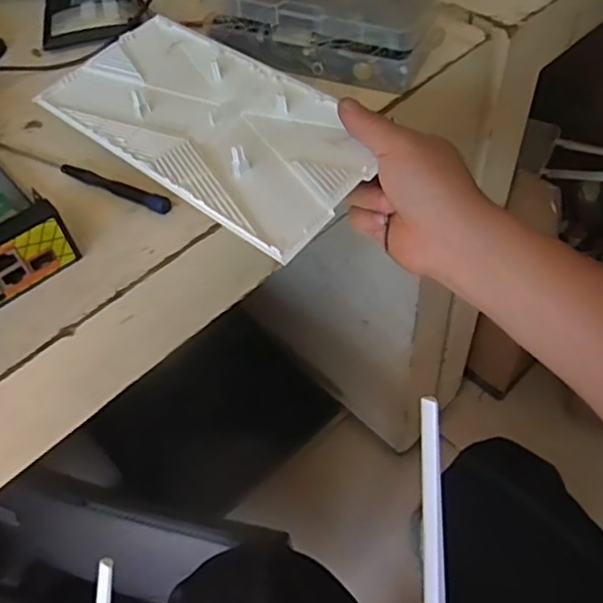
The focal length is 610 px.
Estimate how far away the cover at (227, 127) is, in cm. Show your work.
Opposite edges: (94, 57), (335, 217)
Real size ≈ 20.0 cm
Size in the image = sqrt((335 - 94)^2 + (217 - 57)^2) = 289 px
Distance = focal length * real size / size in the image = 610 * 20.0 / 289 = 42.2 cm
